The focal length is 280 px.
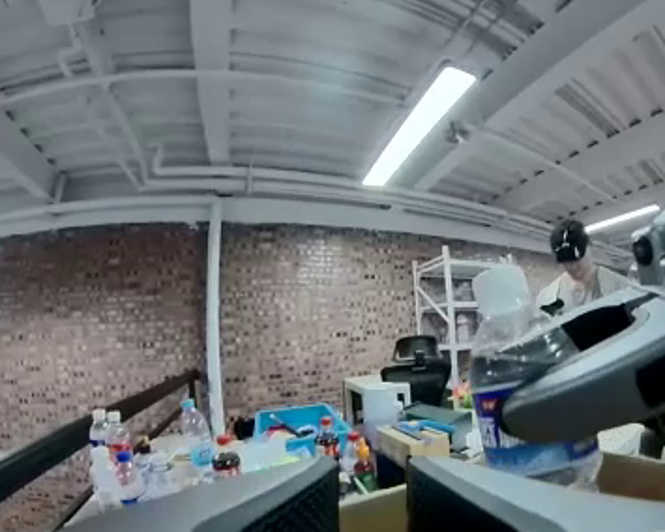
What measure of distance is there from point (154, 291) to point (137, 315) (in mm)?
269

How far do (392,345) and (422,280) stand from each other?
2.850ft

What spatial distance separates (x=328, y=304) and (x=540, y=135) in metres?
2.72

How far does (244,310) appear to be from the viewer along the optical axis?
2.63 meters

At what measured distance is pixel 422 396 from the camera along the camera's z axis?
1.75 m

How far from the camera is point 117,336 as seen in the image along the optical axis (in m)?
2.27

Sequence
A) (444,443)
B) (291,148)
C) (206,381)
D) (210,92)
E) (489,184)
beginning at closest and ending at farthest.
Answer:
(444,443) → (210,92) → (206,381) → (291,148) → (489,184)

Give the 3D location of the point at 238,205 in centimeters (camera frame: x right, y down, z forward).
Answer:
(-92.8, -61.4, 282.3)

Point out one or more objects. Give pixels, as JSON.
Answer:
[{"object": "bottle", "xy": [525, 375]}]

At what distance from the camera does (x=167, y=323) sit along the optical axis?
2.42m

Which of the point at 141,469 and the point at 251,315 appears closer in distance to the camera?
the point at 141,469

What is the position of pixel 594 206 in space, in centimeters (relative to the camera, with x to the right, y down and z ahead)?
(405.6, -113.3, 340.0)

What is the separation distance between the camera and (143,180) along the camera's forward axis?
2363 mm

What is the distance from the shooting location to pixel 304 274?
2867 millimetres

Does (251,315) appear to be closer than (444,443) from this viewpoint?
No

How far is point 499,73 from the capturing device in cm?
163.8

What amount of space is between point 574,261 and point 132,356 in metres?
3.22

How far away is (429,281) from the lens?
126.82 inches
